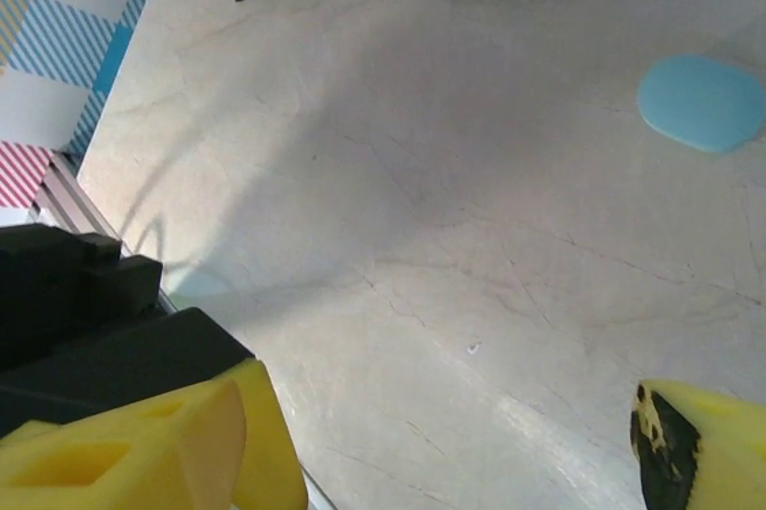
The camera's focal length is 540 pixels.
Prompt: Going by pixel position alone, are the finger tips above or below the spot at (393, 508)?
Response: above

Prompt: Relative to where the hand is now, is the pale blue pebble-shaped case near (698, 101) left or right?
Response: right

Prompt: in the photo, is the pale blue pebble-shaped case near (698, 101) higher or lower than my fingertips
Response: higher

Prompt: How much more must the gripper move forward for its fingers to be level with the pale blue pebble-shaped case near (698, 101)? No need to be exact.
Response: around 19 centimeters

